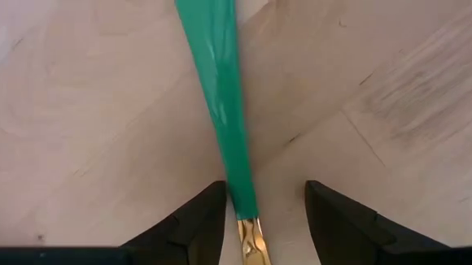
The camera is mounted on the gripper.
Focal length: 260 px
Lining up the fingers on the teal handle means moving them two centimetres left and seven centimetres up.
